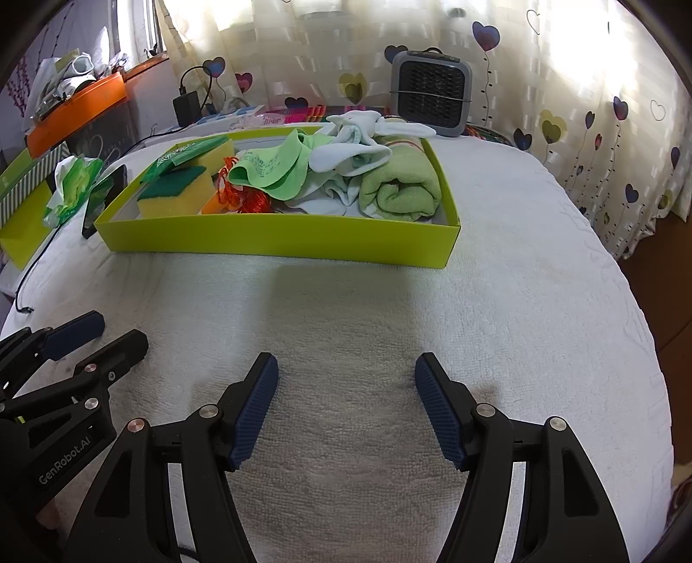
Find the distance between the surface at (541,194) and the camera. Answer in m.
Looks like 0.230 m.

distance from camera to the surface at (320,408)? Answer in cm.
Roughly 10.8 cm from the viewpoint.

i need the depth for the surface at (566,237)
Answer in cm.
Looks like 18.5 cm.

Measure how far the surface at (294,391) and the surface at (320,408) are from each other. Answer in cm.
It comes to 1.4 cm.

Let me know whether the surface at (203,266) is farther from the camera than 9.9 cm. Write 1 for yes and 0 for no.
1

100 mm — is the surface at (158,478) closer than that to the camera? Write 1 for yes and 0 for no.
1

